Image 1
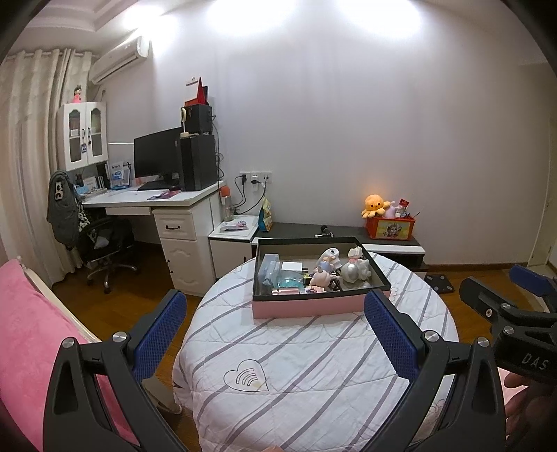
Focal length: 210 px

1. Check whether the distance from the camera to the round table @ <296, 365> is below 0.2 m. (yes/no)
no
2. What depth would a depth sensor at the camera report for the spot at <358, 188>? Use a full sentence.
The z-distance from the camera to the spot at <358, 188> is 1.46 m.
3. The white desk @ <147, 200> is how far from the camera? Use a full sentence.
Relative to the camera, the white desk @ <147, 200> sits at a depth of 1.21 m.
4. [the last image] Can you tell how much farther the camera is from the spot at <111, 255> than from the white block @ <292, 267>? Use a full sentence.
The additional distance from the camera to the spot at <111, 255>, beyond the white block @ <292, 267>, is 1.03 m.
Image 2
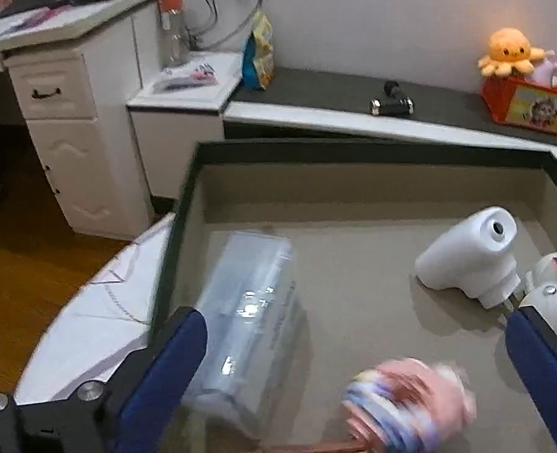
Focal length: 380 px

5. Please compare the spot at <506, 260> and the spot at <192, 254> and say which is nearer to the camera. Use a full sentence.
Comparing the spot at <506, 260> and the spot at <192, 254>, the smaller distance from the camera belongs to the spot at <506, 260>.
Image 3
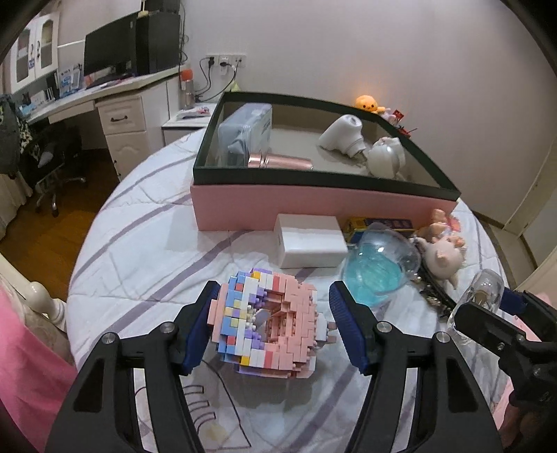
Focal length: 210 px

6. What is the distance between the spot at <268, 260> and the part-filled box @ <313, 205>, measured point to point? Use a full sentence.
distance from the spot at <268, 260> to the part-filled box @ <313, 205> is roughly 0.05 m
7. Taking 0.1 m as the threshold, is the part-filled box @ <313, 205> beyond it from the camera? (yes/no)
yes
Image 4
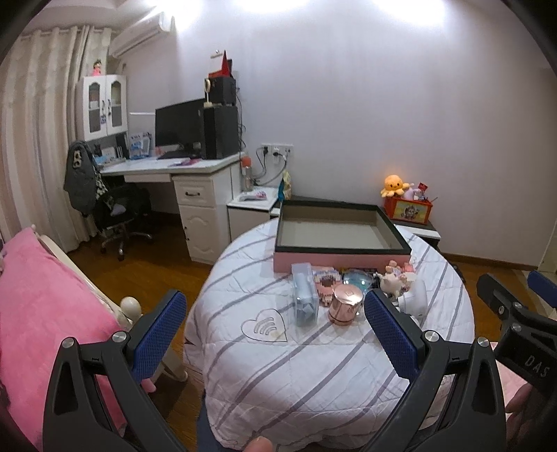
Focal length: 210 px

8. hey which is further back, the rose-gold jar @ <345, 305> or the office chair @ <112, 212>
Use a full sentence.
In terms of distance to the camera, between the rose-gold jar @ <345, 305> and the office chair @ <112, 212> the larger belongs to the office chair.
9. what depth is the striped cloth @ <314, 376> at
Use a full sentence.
In this image, the depth of the striped cloth @ <314, 376> is roughly 0.22 m.
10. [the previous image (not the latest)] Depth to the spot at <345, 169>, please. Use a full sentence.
The spot at <345, 169> sits 0.26 m from the camera.
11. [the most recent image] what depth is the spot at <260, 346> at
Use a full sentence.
The depth of the spot at <260, 346> is 0.26 m.
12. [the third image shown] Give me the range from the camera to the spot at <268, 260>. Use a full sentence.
Looking through the camera, the spot at <268, 260> is about 0.16 m away.
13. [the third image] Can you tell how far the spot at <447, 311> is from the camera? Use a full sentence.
The range from the camera to the spot at <447, 311> is 0.13 m.
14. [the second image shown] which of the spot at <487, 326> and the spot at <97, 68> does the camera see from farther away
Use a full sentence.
Comparing the spot at <487, 326> with the spot at <97, 68>, the object at greater depth is the spot at <97, 68>.
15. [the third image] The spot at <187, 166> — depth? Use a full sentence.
The depth at the spot at <187, 166> is 0.22 m.
